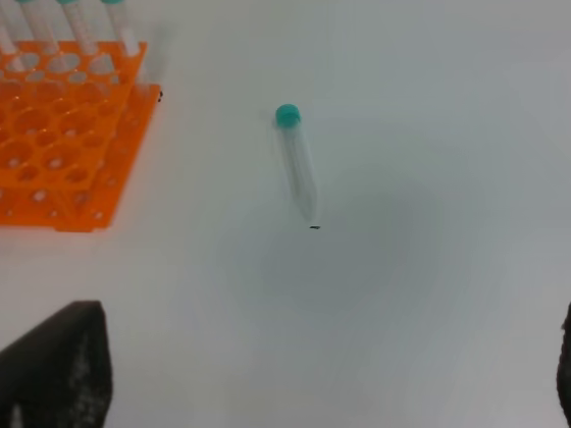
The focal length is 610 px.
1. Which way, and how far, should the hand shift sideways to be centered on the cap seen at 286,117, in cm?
left 2.6 cm
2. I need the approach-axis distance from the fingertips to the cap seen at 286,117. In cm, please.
43.8 cm
